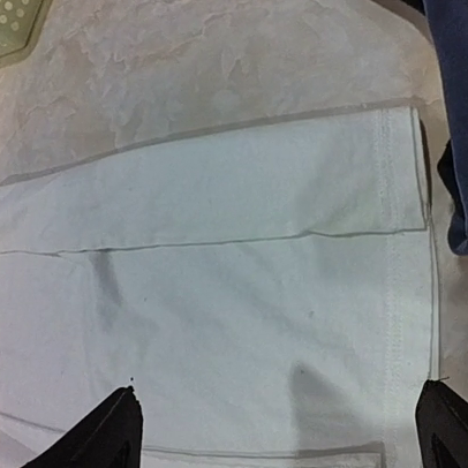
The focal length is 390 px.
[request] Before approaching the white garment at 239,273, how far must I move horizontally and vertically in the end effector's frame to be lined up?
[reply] left: 2.0 cm and down: 3.0 cm
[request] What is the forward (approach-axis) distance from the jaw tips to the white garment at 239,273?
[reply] 10.9 cm
